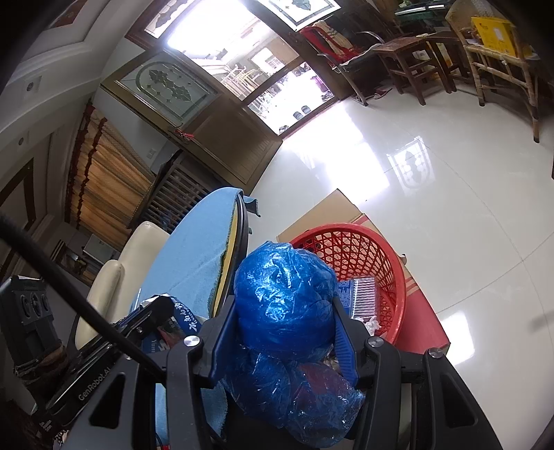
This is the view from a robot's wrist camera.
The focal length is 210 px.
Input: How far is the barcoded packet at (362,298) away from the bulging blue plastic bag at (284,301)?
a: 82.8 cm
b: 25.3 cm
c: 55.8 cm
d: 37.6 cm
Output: b: 25.3 cm
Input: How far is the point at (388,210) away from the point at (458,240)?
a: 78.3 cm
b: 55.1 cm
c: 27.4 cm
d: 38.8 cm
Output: d: 38.8 cm
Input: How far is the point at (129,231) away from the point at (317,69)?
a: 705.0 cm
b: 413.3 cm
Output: b: 413.3 cm
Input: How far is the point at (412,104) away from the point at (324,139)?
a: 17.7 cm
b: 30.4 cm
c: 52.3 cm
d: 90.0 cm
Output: d: 90.0 cm
